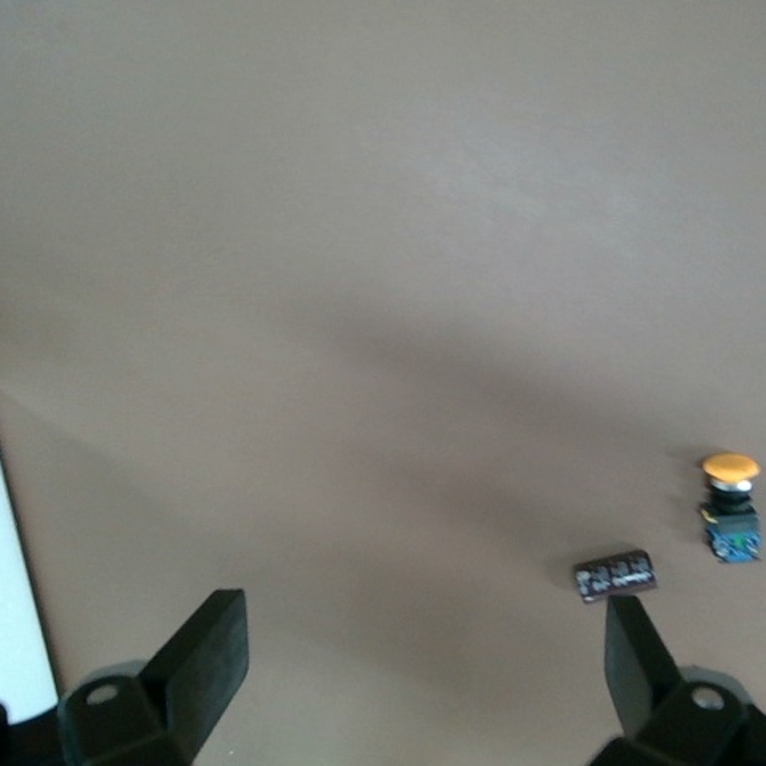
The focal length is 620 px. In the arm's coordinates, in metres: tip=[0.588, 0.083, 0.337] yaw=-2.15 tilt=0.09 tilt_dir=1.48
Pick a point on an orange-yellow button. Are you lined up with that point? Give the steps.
Orange-yellow button: at (726, 466)
Where the gripper would land: (489, 392)
Error right in the picture ≈ 0.182 m
Error up in the picture ≈ -0.054 m
Picture right, in the arm's axes = (cos(yaw), sin(yaw)) = (cos(-2.15), sin(-2.15)) = (-0.547, -0.837)
Picture up, in the arm's axes = (-sin(yaw), cos(yaw)) = (0.837, -0.547)
Move = error right × picture right + error up × picture up = 0.182 × (-0.547, -0.837) + (-0.054) × (0.837, -0.547) = (-0.145, -0.123) m
Target = tip + move = (0.588, 0.083) + (-0.145, -0.123) = (0.443, -0.040) m
Length of the move = √((-0.145)² + (-0.123)²) = 0.190 m
Lined up (within 0.02 m)? 0.190 ≥ 0.02, so no
